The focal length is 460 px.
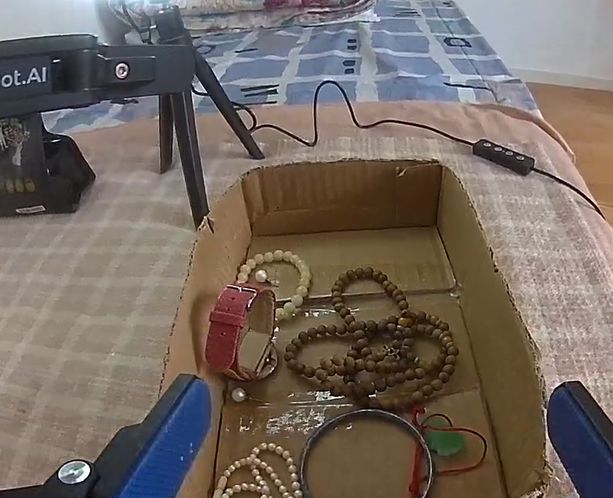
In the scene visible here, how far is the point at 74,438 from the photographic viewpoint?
25.4cm

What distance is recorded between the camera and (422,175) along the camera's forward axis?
1.121ft

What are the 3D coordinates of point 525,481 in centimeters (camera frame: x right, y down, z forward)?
(9.5, 10.6, 17.1)

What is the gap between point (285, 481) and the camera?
0.716ft

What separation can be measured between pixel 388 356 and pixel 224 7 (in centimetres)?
109.1

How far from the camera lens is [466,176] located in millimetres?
434

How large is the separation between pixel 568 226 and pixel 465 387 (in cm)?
20.0

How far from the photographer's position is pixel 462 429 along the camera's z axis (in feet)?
0.72

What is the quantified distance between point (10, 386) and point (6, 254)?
0.19 meters

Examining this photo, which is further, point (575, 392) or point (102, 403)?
point (102, 403)

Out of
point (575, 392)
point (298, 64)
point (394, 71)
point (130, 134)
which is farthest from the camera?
point (298, 64)

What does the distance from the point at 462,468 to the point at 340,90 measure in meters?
0.59

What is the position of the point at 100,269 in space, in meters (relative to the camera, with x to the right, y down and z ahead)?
(-0.186, 0.017, 0.383)

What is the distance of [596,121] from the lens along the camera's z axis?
4.102 ft

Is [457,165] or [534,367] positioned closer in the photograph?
[534,367]

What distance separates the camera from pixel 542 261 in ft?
1.07

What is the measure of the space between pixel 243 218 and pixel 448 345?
18.9 centimetres

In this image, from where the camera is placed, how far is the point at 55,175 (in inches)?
17.44

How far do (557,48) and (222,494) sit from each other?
1.80 meters

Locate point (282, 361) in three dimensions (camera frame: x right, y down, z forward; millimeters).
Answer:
(-16, 71, 284)

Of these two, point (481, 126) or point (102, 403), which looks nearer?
point (102, 403)

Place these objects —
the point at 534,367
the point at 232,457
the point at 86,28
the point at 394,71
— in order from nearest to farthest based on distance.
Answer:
the point at 534,367, the point at 232,457, the point at 394,71, the point at 86,28

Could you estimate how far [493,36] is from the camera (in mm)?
1461
